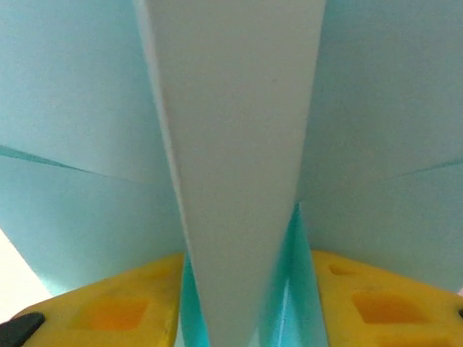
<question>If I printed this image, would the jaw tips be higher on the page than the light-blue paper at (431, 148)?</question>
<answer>no</answer>
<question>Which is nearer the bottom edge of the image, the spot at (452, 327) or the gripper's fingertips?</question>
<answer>the spot at (452, 327)</answer>
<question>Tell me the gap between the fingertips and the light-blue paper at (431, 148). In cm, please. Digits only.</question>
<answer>5.0</answer>
